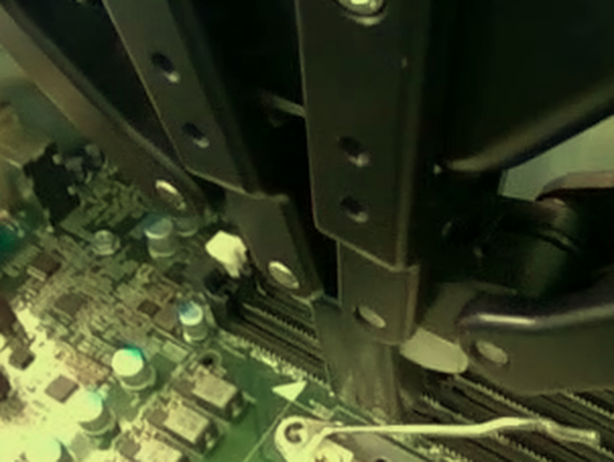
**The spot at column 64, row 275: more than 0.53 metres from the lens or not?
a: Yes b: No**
b: No

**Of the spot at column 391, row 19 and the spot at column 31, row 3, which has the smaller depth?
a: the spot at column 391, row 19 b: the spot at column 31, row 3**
a: the spot at column 391, row 19

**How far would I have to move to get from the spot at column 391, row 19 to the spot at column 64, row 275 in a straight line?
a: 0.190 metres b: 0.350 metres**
a: 0.190 metres

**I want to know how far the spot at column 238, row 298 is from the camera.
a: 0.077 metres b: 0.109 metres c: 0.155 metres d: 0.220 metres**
d: 0.220 metres

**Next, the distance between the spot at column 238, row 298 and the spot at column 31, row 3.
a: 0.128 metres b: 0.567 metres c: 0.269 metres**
a: 0.128 metres

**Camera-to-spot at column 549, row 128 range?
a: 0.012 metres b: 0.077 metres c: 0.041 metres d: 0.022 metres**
b: 0.077 metres

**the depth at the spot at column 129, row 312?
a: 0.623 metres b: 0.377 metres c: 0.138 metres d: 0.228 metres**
d: 0.228 metres

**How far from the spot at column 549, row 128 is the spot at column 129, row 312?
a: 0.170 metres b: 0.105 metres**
a: 0.170 metres

